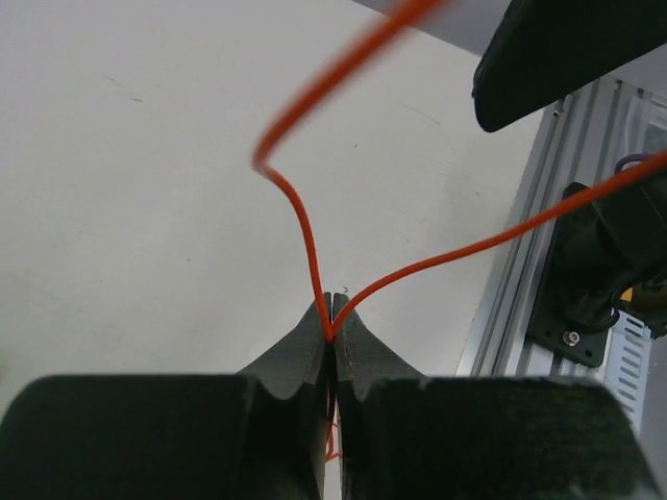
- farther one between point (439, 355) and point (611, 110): point (611, 110)
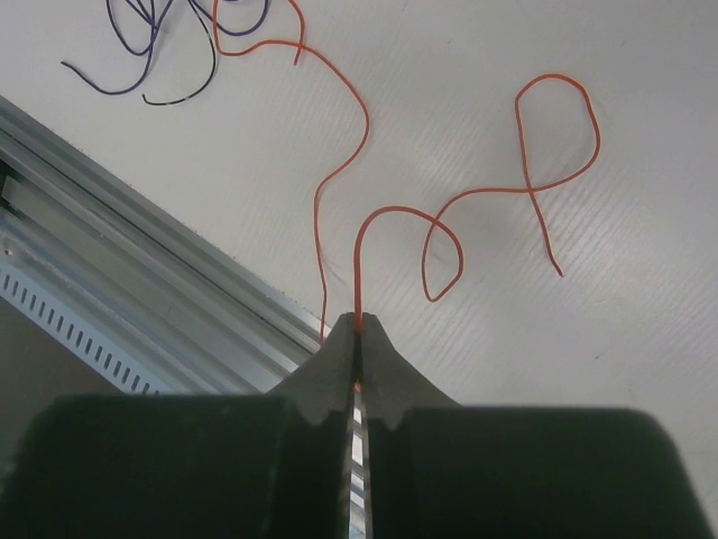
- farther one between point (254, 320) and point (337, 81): point (254, 320)
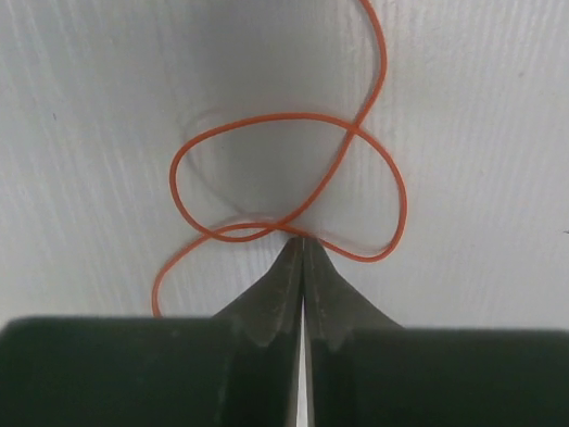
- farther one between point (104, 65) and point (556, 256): point (556, 256)
